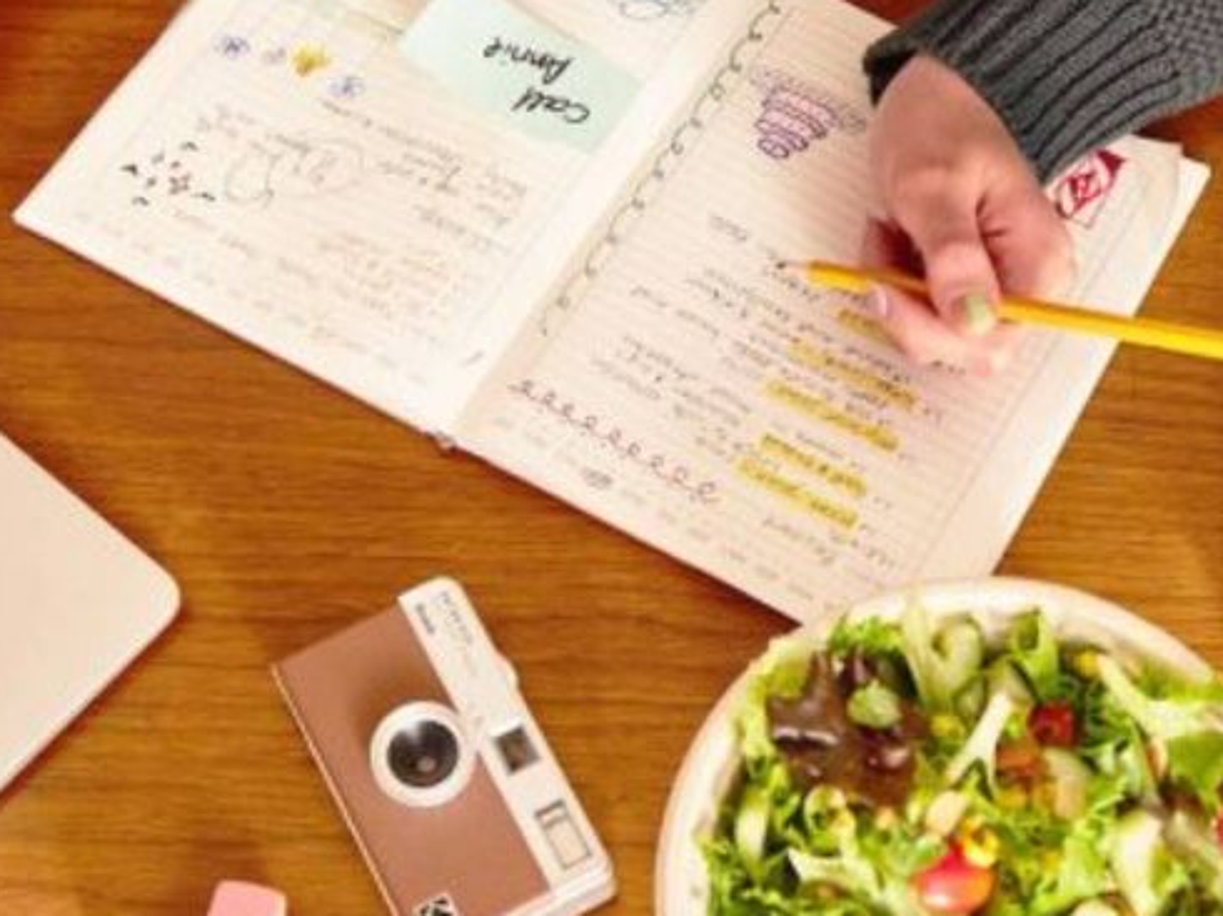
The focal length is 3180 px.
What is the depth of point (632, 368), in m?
0.95
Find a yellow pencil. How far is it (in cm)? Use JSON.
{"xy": [1111, 328], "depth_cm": 89.8}
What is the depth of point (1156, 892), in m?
0.81
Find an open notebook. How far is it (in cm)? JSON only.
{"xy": [582, 213], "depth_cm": 97.6}
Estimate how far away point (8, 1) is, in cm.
102.4
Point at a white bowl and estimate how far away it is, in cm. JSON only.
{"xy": [992, 612], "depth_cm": 83.8}
